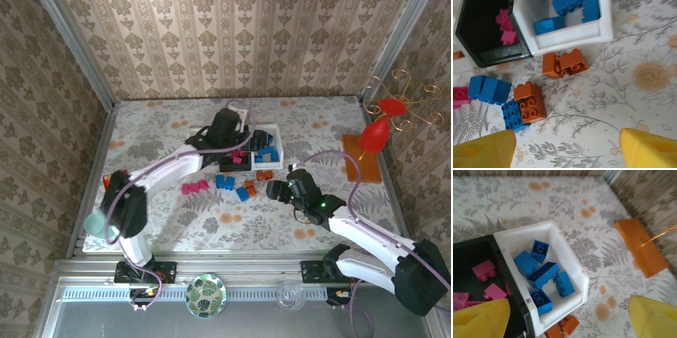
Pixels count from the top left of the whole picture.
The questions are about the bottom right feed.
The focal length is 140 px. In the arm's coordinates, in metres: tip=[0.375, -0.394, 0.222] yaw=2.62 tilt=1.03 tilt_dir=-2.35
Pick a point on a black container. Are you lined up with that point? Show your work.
Black container: at (474, 250)
Spot straight below the gripper: (533, 319)
Offset right in the image ≈ -0.106 m
Offset up in the image ≈ 0.097 m
Image right, in the arm's axes = (cos(yaw), sin(yaw)) = (cos(2.62), sin(2.62)) = (-0.867, 0.498)
Image up, in the arm's axes = (-sin(yaw), cos(yaw)) = (-0.498, -0.867)
Move = offset right × image right + offset up × image up = -0.106 × (-0.867, 0.498) + 0.097 × (-0.498, -0.867) = (0.044, -0.137) m
Target = tip + move = (0.375, -0.394) + (0.044, -0.137) = (0.419, -0.531) m
Length of the move = √(0.044² + (-0.137)²) = 0.144 m
Lined up (within 0.02 m)? 0.144 ≥ 0.02, so no
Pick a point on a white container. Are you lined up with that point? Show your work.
White container: at (568, 254)
Spot straight below the gripper: (533, 319)
Offset right in the image ≈ 0.053 m
Offset up in the image ≈ 0.116 m
Image right, in the arm's axes = (cos(yaw), sin(yaw)) = (cos(2.62), sin(2.62)) = (-0.867, 0.498)
Image up, in the arm's axes = (-sin(yaw), cos(yaw)) = (-0.498, -0.867)
Move = offset right × image right + offset up × image up = 0.053 × (-0.867, 0.498) + 0.116 × (-0.498, -0.867) = (-0.104, -0.074) m
Target = tip + move = (0.375, -0.394) + (-0.104, -0.074) = (0.271, -0.468) m
Length of the move = √((-0.104)² + (-0.074)²) = 0.128 m
Lined up (within 0.02 m)? 0.128 ≥ 0.02, so no
